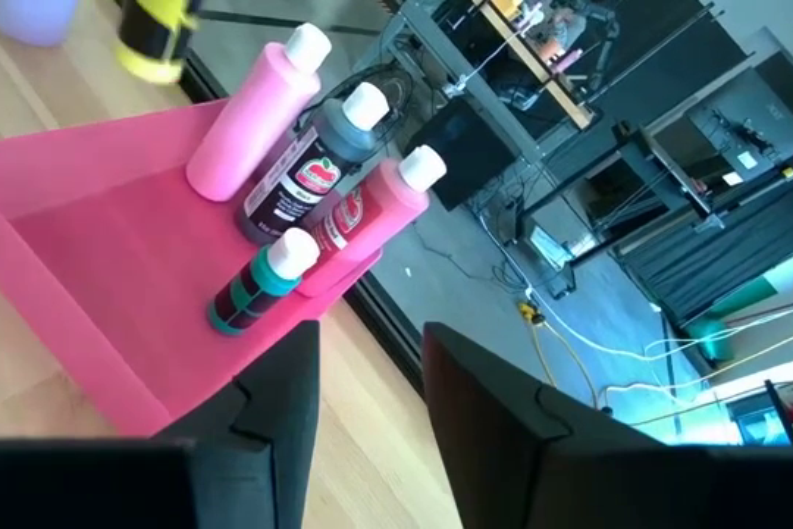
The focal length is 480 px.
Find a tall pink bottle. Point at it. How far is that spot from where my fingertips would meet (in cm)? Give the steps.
Where the fingertips would meet: pixel (377, 342), depth ~ 10.9 cm
Tall pink bottle: pixel (260, 112), depth ~ 35.3 cm
Ahead = object depth - fingertip depth = 35.3 - 10.9 = 24.4 cm
Right of the fingertips ~ -6.3 cm
Down from the fingertips ~ -12.8 cm
Straight-line distance = sqrt(ahead**2 + right**2 + down**2) = sqrt(24.4**2 + (-6.3)**2 + (-12.8)**2) = 28.3 cm
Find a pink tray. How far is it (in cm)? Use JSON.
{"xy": [106, 250], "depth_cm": 32.9}
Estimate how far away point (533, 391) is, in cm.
7.1
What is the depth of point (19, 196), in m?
0.287
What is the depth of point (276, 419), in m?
0.064
